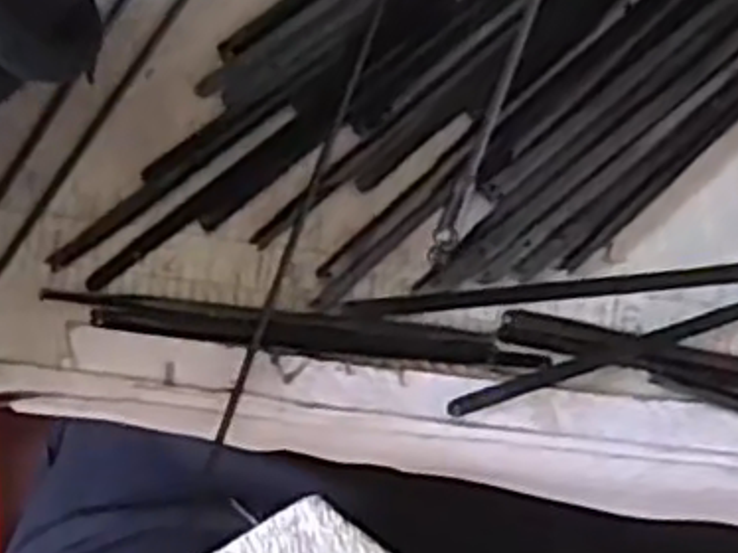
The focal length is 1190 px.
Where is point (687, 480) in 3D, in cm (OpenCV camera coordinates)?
(6.9, 4.4, 26.3)

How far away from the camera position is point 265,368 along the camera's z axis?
254 mm

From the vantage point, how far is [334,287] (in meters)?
0.260

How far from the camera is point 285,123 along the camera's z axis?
0.262m

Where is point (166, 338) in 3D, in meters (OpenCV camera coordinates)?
(-0.044, 0.014, 0.257)

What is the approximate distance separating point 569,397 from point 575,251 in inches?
1.26

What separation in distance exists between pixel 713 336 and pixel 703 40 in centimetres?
6.4

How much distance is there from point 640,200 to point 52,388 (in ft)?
0.445

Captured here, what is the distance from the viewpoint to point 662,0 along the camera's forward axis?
263 millimetres

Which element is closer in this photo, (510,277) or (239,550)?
(510,277)

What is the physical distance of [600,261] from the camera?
10.41 inches

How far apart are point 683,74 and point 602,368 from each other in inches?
2.61

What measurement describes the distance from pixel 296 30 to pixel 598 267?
84mm

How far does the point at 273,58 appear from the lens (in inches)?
10.30

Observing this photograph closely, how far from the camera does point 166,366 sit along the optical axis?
0.842 ft

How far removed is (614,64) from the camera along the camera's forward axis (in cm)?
26.3

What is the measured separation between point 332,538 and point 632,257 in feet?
0.507

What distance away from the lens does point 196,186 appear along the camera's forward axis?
26.0cm

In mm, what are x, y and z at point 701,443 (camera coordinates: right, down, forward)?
(71, 36, 261)

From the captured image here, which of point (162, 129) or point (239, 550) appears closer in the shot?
point (162, 129)

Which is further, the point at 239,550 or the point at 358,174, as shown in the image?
the point at 239,550
